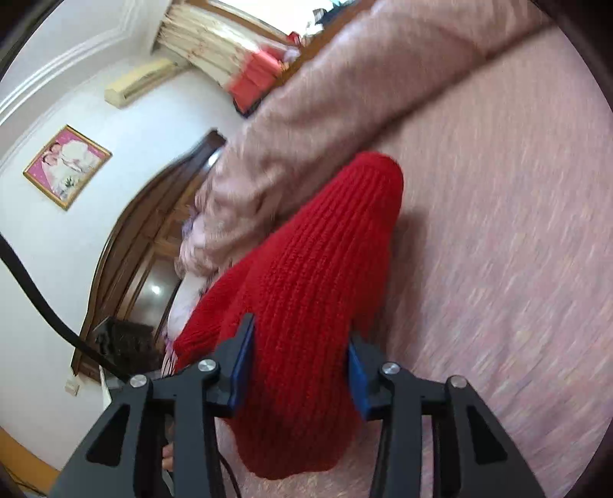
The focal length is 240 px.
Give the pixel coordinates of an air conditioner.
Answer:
(142, 82)

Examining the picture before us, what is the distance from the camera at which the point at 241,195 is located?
45.9 cm

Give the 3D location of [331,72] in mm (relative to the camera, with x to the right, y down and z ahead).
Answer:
(51, -273, 254)

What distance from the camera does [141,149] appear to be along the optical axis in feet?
4.499

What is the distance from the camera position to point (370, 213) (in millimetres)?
137

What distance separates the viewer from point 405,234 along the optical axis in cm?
20.6

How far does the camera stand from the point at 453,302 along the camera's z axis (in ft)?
0.447

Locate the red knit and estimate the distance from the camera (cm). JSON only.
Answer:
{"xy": [326, 268], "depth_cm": 11.3}

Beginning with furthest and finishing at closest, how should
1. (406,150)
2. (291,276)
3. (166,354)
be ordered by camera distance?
(166,354)
(406,150)
(291,276)

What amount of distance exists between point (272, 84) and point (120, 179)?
1.557m

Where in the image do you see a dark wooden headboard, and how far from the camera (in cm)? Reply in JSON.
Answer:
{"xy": [153, 238], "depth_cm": 128.5}

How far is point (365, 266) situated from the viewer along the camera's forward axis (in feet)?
0.395

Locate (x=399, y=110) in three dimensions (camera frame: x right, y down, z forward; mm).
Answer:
(156, -228, 276)

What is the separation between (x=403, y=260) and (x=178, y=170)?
175.5 centimetres

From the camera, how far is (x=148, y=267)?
1.179 metres

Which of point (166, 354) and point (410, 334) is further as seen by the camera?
point (166, 354)

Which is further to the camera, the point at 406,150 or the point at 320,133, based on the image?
the point at 320,133

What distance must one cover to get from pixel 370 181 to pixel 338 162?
9.74 inches

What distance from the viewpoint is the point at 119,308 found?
103.3 cm

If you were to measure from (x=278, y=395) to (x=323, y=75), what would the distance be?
376 millimetres
